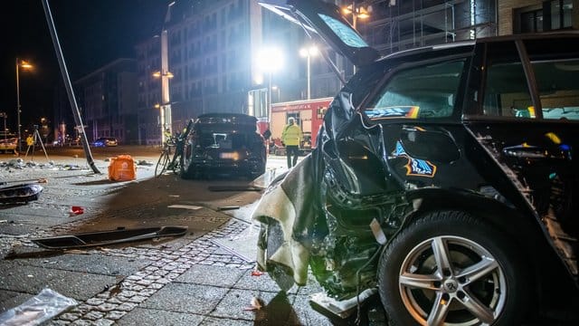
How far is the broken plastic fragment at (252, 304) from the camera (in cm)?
335.7
